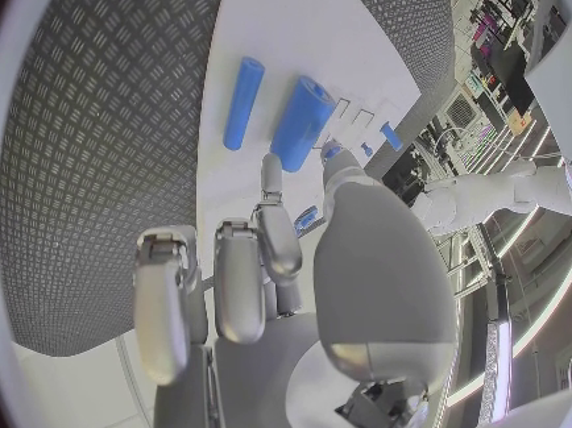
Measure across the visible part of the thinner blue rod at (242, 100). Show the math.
Actual span ≈ 4.9 cm
Edges: (229, 148), (254, 59)
Apparent span = √((254 − 229)² + (148 − 59)²) = 92 px
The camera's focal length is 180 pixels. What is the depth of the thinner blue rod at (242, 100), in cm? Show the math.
Depth = focal length × actual span ÷ apparent span = 180 × 4.9 ÷ 92 = 9.6 cm
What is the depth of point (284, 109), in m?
0.140
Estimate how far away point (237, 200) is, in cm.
19.4
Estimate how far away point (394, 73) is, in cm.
19.2
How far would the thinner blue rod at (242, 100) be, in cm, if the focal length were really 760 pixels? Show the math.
Depth = focal length × actual span ÷ apparent span = 760 × 4.9 ÷ 92 = 40.5 cm
